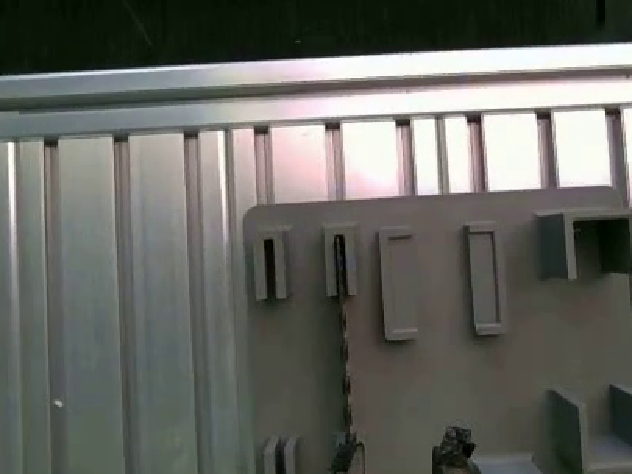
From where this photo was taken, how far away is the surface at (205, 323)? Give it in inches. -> 13.7 in
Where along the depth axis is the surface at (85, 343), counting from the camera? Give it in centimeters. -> 35.0 cm
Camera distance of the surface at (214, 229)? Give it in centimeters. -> 34.8 cm
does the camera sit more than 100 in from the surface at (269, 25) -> no
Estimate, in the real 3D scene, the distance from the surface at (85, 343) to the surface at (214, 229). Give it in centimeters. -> 9.4 cm
